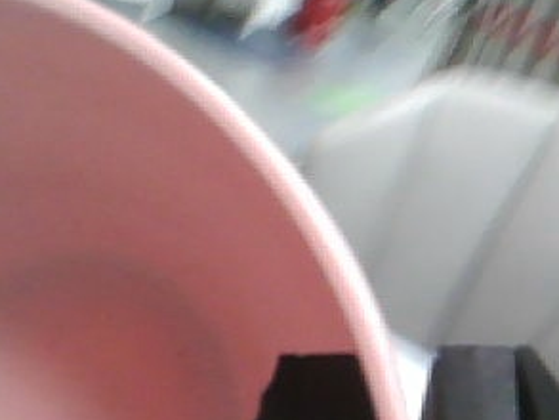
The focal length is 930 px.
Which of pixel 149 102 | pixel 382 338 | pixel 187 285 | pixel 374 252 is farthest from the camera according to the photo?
pixel 374 252

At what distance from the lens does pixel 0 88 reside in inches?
5.18

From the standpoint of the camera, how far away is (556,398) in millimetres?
97

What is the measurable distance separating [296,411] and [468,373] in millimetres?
19

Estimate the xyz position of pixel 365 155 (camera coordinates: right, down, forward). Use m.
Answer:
(0.097, -0.062, 1.059)

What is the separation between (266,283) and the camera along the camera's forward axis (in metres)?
0.131

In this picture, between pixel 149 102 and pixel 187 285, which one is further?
pixel 187 285

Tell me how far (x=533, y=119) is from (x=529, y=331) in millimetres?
248

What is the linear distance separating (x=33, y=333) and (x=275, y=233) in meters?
0.062

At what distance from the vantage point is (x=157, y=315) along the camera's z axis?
0.157 meters

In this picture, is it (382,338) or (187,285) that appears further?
(187,285)

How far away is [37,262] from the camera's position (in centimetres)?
16.1

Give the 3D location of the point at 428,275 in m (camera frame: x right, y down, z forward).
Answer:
(0.178, 0.080, 1.114)

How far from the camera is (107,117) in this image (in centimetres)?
13.0

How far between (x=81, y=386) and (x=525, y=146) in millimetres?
970

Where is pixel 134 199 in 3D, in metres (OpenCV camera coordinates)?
(-0.021, -0.002, 0.144)

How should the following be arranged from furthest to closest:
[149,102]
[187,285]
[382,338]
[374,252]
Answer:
[374,252]
[187,285]
[149,102]
[382,338]

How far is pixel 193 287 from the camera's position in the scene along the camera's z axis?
149 millimetres

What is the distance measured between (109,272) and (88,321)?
1.0 centimetres

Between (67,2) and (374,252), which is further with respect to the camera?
(374,252)

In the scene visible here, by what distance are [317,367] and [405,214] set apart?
3.266ft

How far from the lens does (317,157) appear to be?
104.8cm

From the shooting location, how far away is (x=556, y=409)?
0.095 metres
